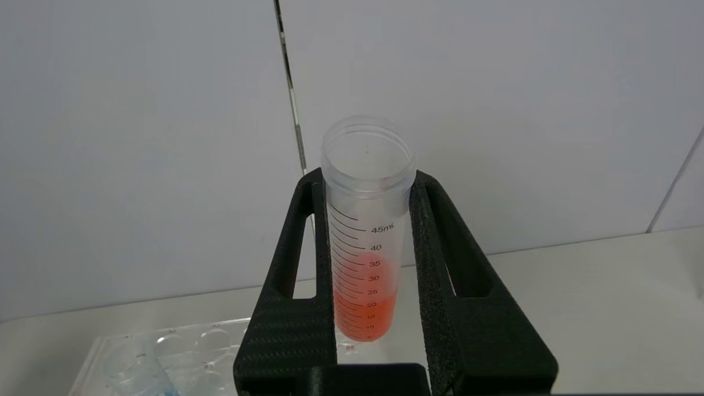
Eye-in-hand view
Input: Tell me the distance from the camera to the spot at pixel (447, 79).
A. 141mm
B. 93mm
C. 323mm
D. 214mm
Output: C.
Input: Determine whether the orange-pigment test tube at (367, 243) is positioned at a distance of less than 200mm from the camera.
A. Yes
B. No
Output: A.
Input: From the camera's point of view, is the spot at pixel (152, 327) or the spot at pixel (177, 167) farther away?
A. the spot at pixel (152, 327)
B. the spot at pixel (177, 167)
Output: A.
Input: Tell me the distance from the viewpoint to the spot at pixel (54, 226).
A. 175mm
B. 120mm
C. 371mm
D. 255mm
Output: C.
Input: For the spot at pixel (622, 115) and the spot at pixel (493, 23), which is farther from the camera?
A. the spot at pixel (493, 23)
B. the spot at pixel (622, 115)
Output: B.
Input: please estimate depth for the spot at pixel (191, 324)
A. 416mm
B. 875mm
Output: A.
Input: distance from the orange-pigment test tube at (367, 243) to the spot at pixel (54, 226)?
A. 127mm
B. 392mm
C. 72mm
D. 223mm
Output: B.
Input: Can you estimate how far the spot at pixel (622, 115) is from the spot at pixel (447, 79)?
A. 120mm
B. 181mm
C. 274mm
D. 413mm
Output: B.
